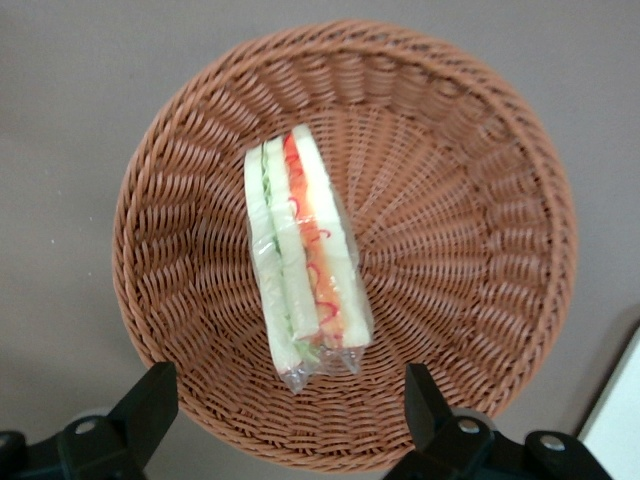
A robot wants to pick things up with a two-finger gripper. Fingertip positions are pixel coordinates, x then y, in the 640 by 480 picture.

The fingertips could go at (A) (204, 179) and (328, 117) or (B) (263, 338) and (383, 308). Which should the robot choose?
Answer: B

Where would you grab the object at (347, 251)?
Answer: [[233, 267], [365, 220]]

